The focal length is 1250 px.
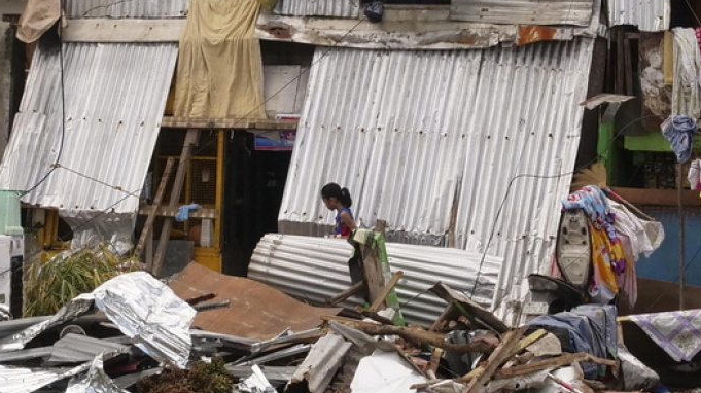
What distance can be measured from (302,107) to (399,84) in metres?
1.34

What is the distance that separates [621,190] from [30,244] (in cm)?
757

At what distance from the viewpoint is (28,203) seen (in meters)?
16.3

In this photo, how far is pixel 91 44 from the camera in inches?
660

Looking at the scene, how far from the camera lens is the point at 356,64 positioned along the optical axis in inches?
613

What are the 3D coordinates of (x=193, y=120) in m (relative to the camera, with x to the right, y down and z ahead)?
(-1.99, -0.96, 15.98)

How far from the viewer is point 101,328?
435 inches

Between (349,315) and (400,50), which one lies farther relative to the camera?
(400,50)

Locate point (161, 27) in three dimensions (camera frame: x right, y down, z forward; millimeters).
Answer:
(-2451, -2194, 16323)

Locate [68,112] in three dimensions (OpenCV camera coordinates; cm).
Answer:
(-369, -110, 1658)

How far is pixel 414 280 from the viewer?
13915 mm

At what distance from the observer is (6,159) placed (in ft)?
54.7

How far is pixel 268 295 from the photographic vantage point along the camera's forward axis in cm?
1219

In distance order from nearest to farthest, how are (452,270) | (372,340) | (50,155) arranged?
(372,340)
(452,270)
(50,155)

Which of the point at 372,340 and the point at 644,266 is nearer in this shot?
the point at 372,340

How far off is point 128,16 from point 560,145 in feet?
20.0

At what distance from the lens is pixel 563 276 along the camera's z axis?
13.3 m

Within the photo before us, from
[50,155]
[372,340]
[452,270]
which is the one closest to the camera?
[372,340]

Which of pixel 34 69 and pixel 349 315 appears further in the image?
pixel 34 69

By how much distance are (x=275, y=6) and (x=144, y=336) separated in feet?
21.6

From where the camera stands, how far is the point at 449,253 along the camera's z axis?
46.2 feet

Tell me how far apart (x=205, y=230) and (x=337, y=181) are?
81.8 inches

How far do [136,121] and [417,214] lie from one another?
3.97 m
